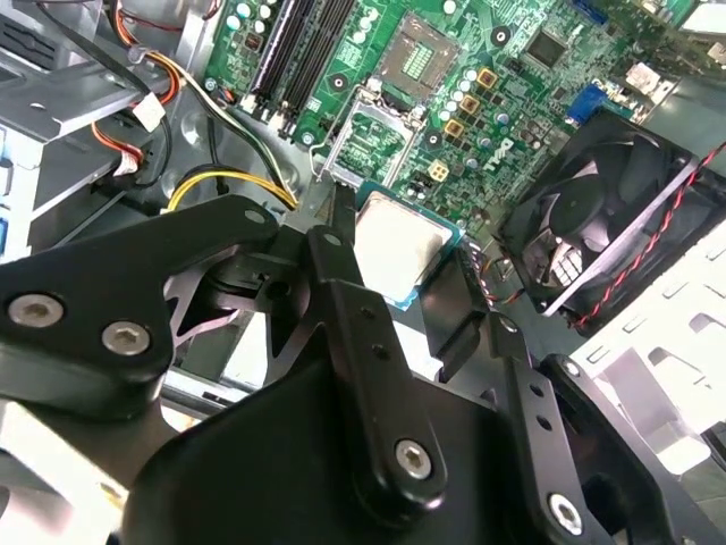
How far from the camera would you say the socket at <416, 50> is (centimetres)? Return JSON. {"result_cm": 28}
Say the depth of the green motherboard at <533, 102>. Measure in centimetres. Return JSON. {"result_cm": 30}
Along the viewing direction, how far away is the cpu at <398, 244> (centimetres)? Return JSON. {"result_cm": 15}
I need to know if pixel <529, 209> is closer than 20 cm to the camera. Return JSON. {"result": false}
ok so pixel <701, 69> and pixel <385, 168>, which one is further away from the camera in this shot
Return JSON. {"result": "pixel <385, 168>"}
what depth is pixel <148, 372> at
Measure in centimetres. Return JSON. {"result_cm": 6}
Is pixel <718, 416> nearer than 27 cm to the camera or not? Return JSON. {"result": false}
